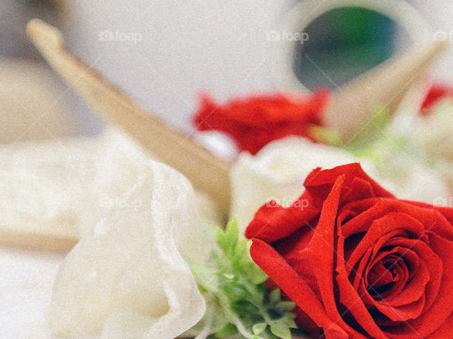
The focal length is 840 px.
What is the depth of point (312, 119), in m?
0.314
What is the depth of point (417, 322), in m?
0.177
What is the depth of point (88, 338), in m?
0.187
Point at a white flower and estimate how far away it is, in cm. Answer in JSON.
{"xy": [135, 268], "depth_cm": 18.2}
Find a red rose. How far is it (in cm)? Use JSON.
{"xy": [373, 269], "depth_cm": 18.0}
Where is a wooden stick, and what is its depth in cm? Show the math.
Pixel: (133, 117)
Endpoints: (27, 29), (229, 194)
Apparent size = √((229 − 27)² + (194 − 29)²) = 261 px
True size ≈ 7.1 cm
Depth = focal length × true size ÷ apparent size = 840 × 7.1 ÷ 261 = 22.9 cm
